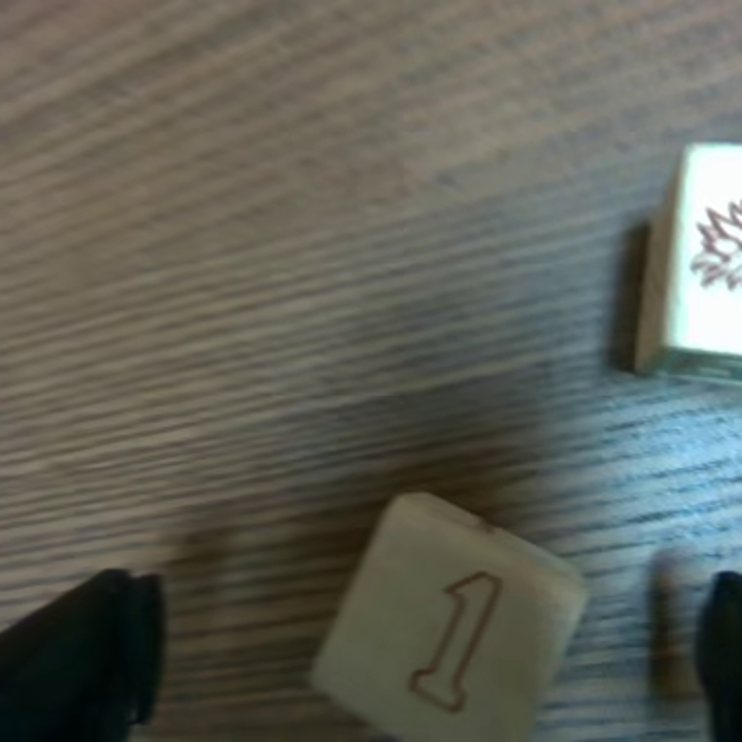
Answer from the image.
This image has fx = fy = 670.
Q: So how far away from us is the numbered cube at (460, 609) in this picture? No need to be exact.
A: 4 in from the camera.
